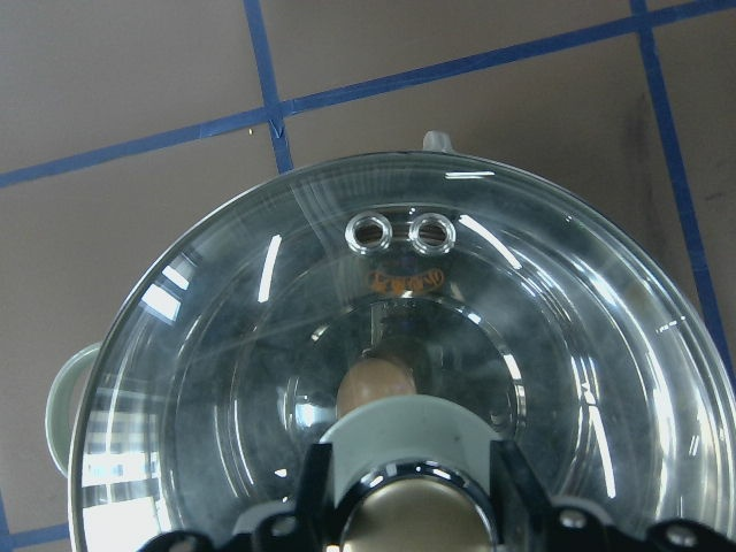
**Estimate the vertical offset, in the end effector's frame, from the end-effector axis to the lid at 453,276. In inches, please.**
2.0 up

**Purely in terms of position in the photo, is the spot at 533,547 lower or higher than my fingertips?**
lower

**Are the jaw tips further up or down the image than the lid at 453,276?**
down

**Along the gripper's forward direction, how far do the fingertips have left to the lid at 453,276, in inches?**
3.8

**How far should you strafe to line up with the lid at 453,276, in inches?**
1.1 to the right

